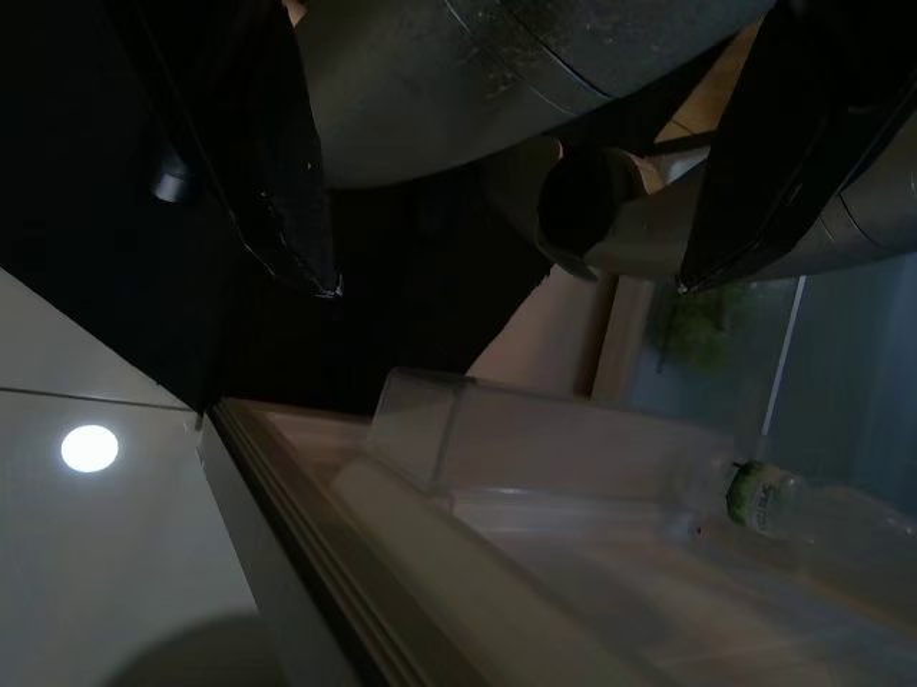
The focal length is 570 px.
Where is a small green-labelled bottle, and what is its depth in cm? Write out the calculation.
Position in the image: (765, 495)
Edges: (754, 531), (776, 466)
Apparent size = √((776 - 754)² + (531 - 466)²) = 69 px
Physical size ≈ 5.7 cm
Depth = focal length × physical size / apparent size = 570 × 5.7 / 69 = 47.1 cm
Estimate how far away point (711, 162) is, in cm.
10.0
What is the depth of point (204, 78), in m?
0.066
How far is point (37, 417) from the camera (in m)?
0.616
